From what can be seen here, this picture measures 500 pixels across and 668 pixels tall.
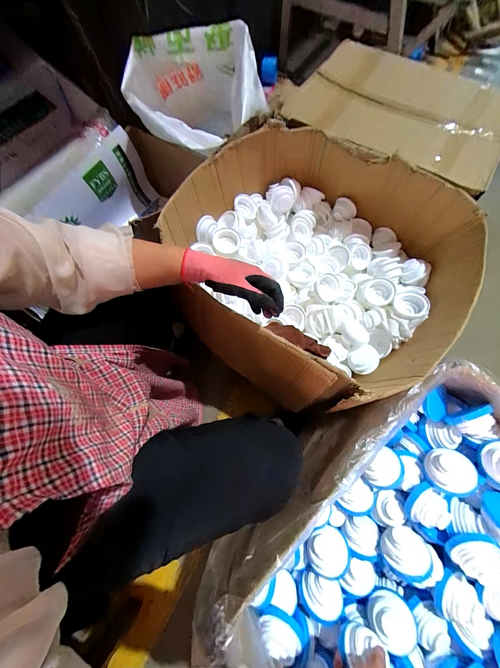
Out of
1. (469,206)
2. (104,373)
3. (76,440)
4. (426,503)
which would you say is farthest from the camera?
(469,206)

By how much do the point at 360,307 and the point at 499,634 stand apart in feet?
2.135

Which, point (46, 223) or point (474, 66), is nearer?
point (46, 223)

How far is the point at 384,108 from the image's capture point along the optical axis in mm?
747

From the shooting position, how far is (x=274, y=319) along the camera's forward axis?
625 mm

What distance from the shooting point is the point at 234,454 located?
379 millimetres

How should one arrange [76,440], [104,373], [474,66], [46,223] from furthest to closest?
[474,66] > [104,373] > [46,223] > [76,440]

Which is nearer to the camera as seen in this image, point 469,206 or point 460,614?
point 460,614

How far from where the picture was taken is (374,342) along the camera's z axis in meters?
0.628

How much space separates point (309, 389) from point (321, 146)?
1.989 feet

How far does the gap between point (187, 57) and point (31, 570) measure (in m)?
0.999

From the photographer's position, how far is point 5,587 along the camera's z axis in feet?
0.490

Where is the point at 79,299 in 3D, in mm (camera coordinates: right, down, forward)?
(-257, -52, 370)

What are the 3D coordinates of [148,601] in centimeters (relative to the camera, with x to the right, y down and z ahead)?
(-25.6, 67.3, 62.3)

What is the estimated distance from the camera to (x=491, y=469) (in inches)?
17.72

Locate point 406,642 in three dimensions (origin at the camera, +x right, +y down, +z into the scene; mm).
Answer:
(272, 536, 429)

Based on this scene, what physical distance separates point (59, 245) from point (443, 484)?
73.4 cm

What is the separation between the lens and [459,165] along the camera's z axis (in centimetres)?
80.3

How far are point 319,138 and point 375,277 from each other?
0.370 metres

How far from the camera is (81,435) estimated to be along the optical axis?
0.278 meters

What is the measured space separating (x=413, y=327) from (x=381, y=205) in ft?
1.297

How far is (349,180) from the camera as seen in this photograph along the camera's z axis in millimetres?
703

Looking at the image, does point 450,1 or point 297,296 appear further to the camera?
point 450,1
